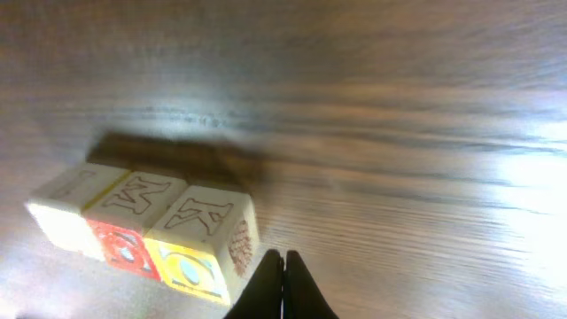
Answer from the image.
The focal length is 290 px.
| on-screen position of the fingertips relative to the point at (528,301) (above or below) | Above |
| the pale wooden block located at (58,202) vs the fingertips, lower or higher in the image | Higher |
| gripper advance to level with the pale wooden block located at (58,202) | 2 cm |
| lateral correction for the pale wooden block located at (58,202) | Left |
